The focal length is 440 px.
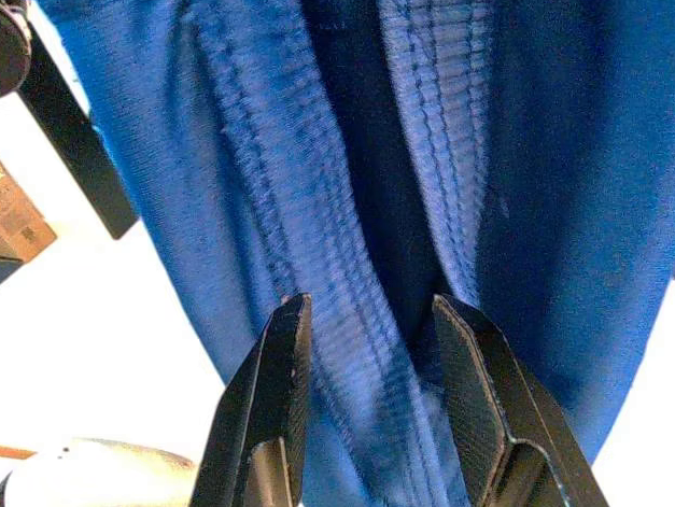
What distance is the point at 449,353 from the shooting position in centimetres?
9.5

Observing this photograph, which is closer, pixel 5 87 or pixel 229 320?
pixel 229 320

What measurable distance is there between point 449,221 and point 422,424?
0.219 ft

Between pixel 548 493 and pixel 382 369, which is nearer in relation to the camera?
pixel 548 493

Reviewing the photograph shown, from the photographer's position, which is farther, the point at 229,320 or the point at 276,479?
the point at 229,320

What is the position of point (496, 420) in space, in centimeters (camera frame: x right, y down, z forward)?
(2.6, 2.7, 7.0)

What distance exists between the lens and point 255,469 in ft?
0.217

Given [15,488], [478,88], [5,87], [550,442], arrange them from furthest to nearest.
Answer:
1. [15,488]
2. [5,87]
3. [478,88]
4. [550,442]

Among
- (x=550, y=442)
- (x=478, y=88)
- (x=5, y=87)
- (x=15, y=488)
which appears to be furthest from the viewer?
(x=15, y=488)

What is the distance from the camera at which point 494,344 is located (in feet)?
0.275

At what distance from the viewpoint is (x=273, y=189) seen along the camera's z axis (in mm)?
96

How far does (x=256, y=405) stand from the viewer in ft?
0.236

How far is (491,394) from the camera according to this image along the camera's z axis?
0.074 m

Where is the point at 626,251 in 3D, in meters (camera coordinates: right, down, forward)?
(0.059, 0.000, 0.087)

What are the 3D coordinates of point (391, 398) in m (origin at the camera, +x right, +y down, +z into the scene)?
(0.015, 0.042, 0.125)

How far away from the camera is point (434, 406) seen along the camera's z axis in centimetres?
12.6

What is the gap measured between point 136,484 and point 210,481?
359 mm

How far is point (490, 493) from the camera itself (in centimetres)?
7.7

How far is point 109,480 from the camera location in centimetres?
34.8

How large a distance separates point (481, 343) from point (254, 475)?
47mm

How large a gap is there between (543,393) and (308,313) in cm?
4.9

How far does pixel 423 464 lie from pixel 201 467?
0.098 metres

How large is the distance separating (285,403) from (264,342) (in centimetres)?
1.6
